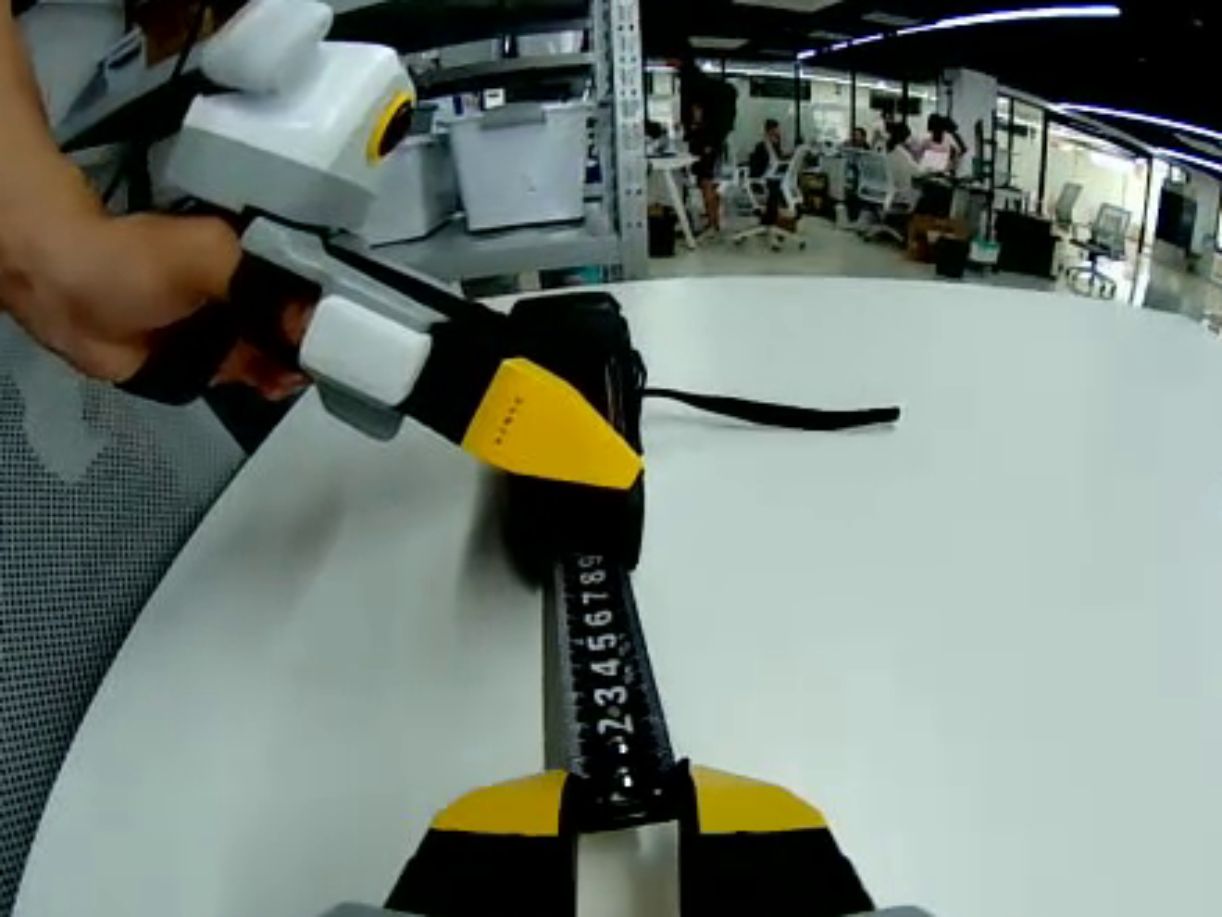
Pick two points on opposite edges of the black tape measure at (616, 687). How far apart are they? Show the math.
Actual size ≈ 2.5 cm
Endpoints: (550, 701), (654, 680)
Size in pixels = √((654 − 550)² + (701 − 680)²) = 106 px
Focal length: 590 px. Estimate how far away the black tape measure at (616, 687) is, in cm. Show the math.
Depth = focal length × actual size / size in pixels = 590 × 2.5 / 106 = 13.9 cm
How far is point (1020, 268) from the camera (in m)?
3.827
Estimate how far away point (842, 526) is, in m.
0.223
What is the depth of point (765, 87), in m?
4.972
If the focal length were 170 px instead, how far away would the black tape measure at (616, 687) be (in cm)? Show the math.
Depth = focal length × actual size / size in pixels = 170 × 2.5 / 106 = 4.0 cm
